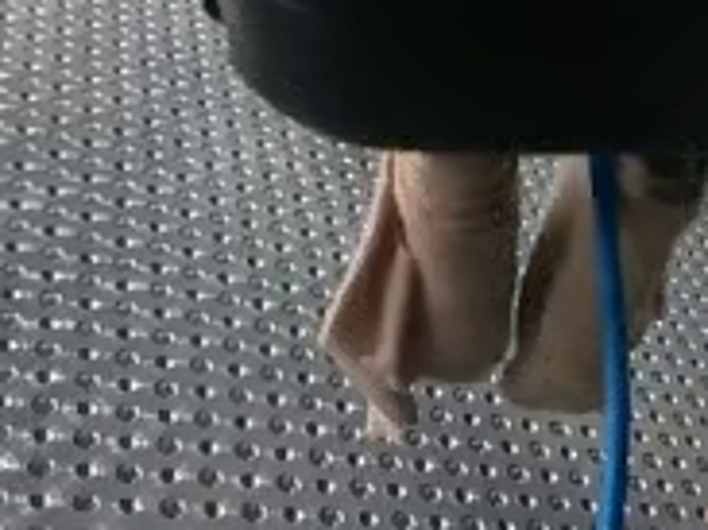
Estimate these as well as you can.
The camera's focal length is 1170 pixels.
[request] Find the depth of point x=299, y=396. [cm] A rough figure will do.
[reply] 47 cm
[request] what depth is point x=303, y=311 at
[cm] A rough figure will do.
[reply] 51 cm
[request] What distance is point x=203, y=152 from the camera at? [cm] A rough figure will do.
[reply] 58 cm
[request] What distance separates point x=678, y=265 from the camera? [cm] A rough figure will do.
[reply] 65 cm
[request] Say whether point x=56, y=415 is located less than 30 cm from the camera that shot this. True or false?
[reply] False
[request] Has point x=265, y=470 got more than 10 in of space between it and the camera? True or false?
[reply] True
